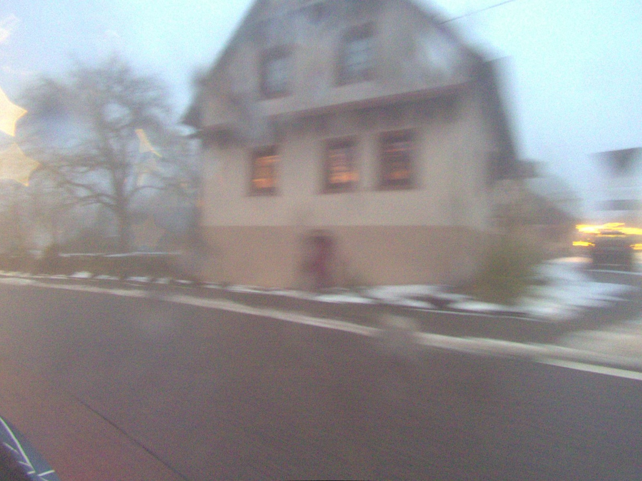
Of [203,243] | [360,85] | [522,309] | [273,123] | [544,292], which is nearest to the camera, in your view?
[360,85]

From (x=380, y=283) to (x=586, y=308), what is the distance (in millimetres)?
4383

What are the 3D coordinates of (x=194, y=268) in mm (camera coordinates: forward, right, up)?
(13099, -4118, -875)

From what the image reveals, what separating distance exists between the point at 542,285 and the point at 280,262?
6676 mm

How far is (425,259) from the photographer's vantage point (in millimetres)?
9433

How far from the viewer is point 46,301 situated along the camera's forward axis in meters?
10.4

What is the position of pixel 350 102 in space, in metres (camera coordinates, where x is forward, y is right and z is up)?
(1.32, 0.10, 0.44)

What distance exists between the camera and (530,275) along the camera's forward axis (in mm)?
7294

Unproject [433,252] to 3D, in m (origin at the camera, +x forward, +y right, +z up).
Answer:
(9.34, 2.64, -0.28)

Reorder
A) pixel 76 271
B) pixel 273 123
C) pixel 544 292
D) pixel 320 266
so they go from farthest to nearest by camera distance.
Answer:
1. pixel 76 271
2. pixel 320 266
3. pixel 544 292
4. pixel 273 123

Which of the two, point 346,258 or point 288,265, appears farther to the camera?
point 288,265

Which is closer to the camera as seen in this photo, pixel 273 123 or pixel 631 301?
pixel 273 123

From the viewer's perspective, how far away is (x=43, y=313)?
28.0ft

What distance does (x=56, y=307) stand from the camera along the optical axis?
30.9ft

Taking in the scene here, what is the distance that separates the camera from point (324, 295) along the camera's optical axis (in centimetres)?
906

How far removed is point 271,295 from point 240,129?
8.19 meters

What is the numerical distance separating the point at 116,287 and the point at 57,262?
6.19 meters

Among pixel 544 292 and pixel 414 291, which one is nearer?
pixel 544 292

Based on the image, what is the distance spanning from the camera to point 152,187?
21.6 m

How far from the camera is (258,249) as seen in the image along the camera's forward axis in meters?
11.8

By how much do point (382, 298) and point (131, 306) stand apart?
5.79 meters

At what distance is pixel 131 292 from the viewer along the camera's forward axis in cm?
1100

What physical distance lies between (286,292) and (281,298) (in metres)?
1.29
